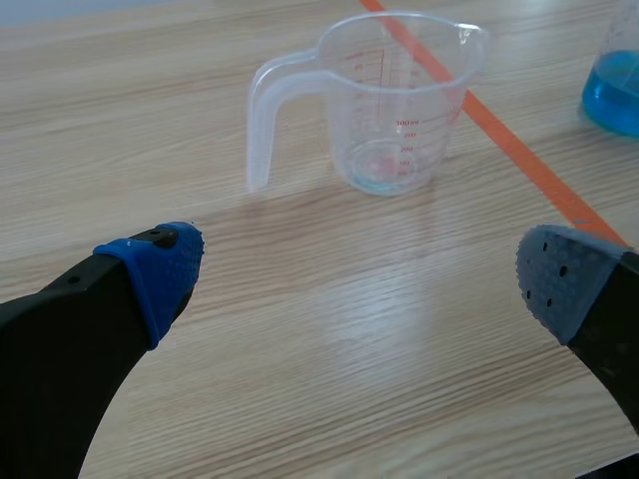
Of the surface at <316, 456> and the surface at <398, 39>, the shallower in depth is the surface at <316, 456>.
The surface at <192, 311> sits 22 centimeters from the camera.
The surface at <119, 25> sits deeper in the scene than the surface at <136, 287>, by 38 centimeters.
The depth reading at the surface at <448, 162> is 29 centimeters.
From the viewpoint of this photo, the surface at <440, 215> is 26 centimeters away.
